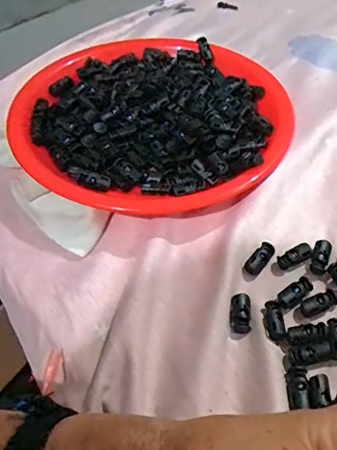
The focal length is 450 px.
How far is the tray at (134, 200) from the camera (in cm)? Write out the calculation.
Edge pixels: (4, 126), (295, 126)
Physical size ≈ 29.3 cm
Size in the image = 295 - 4 = 291 px
Depth = focal length · physical size / size in the image = 450 · 29.3 / 291 = 45.3 cm
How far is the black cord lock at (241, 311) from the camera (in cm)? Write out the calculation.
Edge pixels: (239, 293), (240, 334)
Physical size ≈ 3.0 cm
Size in the image = √((240 - 239)² + (334 - 293)²) = 41 px
Depth = focal length · physical size / size in the image = 450 · 3.0 / 41 = 32.9 cm
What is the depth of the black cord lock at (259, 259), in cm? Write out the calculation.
Edge pixels: (271, 244), (247, 274)
Physical size ≈ 3.0 cm
Size in the image = √((271 - 247)² + (274 - 244)²) = 38 px
Depth = focal length · physical size / size in the image = 450 · 3.0 / 38 = 35.5 cm
